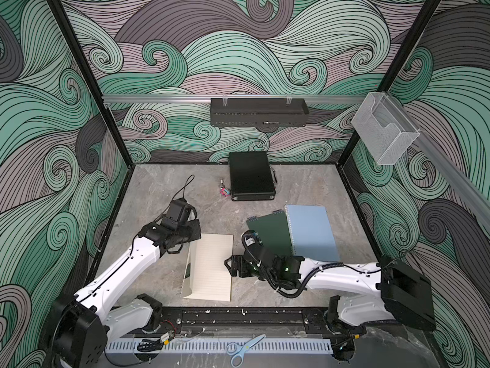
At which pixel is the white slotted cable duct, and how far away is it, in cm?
(319, 344), 71.0 cm
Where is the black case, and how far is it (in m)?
(250, 173), 1.118 m
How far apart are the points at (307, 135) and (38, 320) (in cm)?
127.4
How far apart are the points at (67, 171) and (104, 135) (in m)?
0.31
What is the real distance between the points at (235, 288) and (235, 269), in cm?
15.6
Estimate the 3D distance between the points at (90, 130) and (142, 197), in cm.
36.8
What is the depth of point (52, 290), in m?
0.72
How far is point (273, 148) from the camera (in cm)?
121.1
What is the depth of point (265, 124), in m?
0.93
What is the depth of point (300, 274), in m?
0.56
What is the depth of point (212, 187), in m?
1.14
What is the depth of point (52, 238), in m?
0.73
